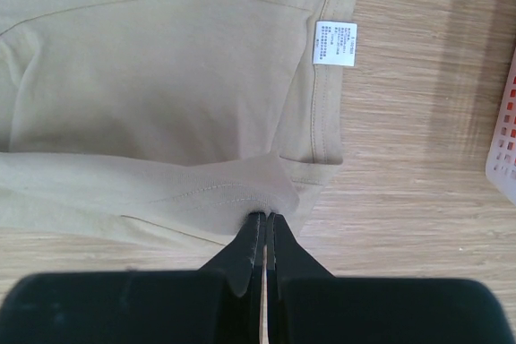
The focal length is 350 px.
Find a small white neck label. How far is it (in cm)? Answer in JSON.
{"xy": [336, 38], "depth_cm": 26.2}
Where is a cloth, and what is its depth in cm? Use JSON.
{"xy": [160, 107], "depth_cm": 25.4}
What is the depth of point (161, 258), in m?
0.29
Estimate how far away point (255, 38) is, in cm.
25.4
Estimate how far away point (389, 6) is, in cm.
26.8
